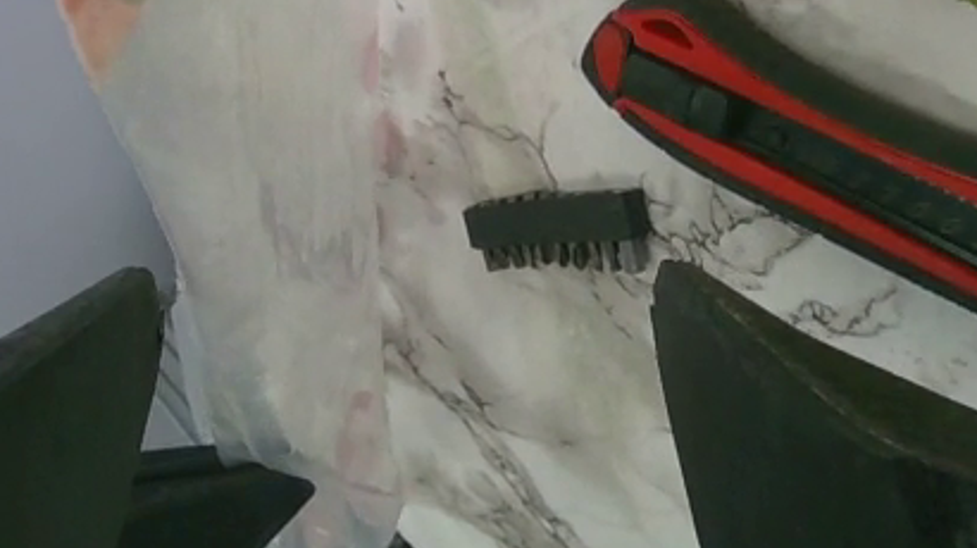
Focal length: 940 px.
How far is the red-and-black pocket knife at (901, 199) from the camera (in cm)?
19.7
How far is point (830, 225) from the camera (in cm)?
20.8
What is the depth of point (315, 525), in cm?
26.5
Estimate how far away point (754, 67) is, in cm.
21.6
